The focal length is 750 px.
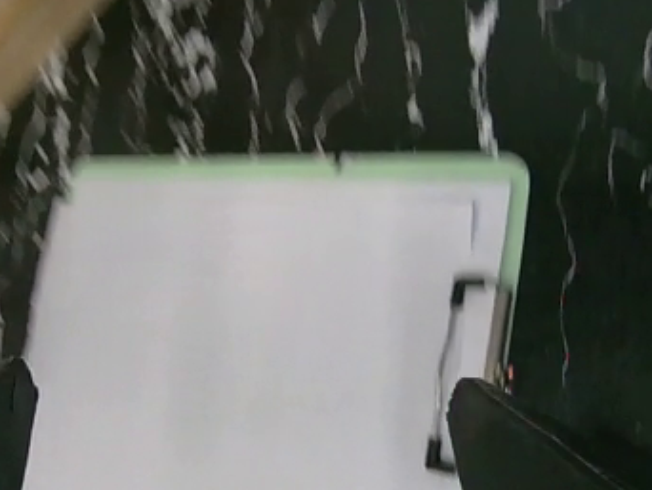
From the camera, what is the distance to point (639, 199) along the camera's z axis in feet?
1.176

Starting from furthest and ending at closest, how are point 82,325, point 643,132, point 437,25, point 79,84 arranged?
1. point 79,84
2. point 82,325
3. point 437,25
4. point 643,132

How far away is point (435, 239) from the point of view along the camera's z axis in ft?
1.286

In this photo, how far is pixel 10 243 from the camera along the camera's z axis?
1.729ft

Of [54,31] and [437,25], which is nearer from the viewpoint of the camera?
[437,25]

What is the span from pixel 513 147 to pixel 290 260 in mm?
131

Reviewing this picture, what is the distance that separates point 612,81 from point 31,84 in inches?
16.11

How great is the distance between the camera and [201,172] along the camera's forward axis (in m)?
0.469

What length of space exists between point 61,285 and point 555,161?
320 mm

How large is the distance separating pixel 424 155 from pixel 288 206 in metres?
0.082

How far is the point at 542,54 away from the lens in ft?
1.304

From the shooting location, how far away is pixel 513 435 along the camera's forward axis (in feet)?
0.384

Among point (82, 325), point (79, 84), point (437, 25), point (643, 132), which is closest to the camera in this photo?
point (643, 132)

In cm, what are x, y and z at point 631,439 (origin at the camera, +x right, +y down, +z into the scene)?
(13.1, 8.4, 33.1)

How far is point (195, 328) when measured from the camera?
0.439m

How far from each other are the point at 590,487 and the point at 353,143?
347mm

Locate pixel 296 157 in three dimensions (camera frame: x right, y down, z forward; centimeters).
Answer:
(-1.8, -5.1, 44.2)

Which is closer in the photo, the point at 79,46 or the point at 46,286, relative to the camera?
the point at 46,286

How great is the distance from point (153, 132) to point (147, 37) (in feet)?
0.247

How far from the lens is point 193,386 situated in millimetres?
429

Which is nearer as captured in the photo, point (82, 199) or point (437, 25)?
point (437, 25)

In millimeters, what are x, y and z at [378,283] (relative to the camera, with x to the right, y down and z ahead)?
(27, 20, 398)

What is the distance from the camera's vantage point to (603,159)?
37.0 cm
